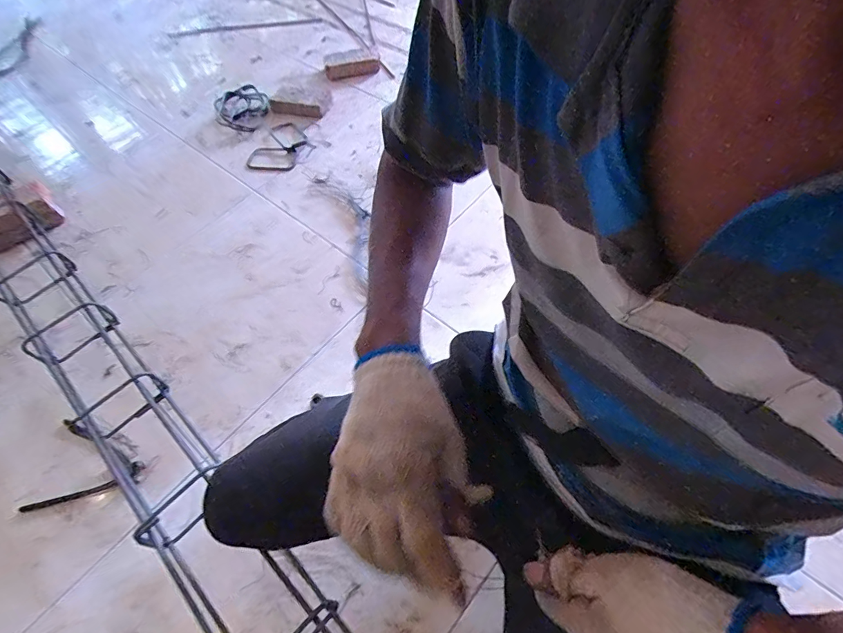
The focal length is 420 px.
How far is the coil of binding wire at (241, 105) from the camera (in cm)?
134.0
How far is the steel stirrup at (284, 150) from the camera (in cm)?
123.9
